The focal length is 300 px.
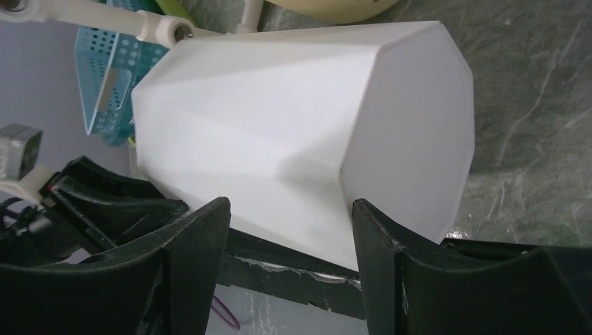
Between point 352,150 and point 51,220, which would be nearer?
point 352,150

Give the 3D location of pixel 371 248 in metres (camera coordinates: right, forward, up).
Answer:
(0.024, 0.103, -0.028)

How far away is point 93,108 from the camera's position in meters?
0.562

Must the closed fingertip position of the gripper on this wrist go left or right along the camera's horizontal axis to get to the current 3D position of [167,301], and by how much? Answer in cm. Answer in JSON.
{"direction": "left", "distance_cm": 3.1}

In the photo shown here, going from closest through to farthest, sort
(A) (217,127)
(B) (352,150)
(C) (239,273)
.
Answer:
(B) (352,150) < (A) (217,127) < (C) (239,273)

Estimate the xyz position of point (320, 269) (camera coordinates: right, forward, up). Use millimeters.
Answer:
(27, 439, -150)

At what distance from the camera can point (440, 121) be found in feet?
0.622

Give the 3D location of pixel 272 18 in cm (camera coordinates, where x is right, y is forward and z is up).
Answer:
(-4.4, 45.3, 22.2)

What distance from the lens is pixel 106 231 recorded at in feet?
0.996

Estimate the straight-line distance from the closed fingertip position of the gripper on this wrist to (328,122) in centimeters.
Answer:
4.6

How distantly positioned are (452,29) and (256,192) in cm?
26.8

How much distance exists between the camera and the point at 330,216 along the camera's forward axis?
0.533ft

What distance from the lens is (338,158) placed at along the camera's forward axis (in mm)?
146

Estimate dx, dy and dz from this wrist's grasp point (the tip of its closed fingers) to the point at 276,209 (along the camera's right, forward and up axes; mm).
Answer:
(-10, 43, -9)

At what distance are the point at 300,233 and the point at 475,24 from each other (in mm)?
274

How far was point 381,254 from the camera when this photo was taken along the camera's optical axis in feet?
0.299

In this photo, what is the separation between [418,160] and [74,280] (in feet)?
0.560

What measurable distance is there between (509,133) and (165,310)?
323mm

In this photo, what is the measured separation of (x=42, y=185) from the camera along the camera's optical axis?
0.935 feet

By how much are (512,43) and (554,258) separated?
32.4 cm

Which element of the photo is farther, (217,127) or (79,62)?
(79,62)

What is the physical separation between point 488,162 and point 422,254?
27.5 centimetres

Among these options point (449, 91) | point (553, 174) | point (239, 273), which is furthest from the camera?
point (239, 273)

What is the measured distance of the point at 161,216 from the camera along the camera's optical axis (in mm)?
330

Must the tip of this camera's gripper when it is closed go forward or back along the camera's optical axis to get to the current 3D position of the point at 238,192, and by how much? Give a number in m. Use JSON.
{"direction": "forward", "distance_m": 0.066}

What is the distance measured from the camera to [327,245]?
177mm

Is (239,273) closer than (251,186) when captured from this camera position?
No
